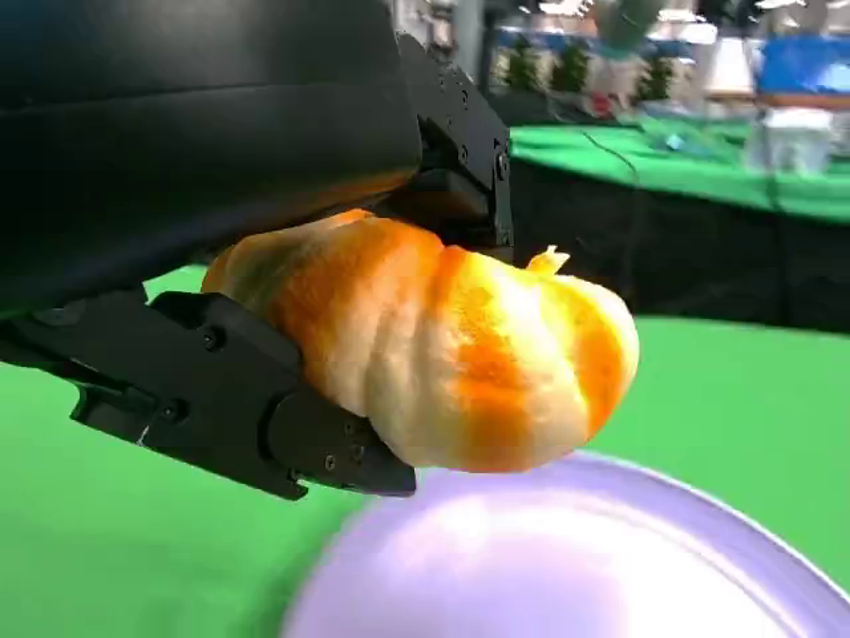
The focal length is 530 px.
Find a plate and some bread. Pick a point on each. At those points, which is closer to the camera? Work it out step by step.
Plate: at (598, 560), depth ≈ 20.3 cm
Bread: at (452, 360), depth ≈ 9.7 cm
Comparison: 9.7 < 20.3
Answer: bread
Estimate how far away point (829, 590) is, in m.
0.164
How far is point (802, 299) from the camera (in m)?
0.703
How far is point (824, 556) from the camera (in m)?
0.220
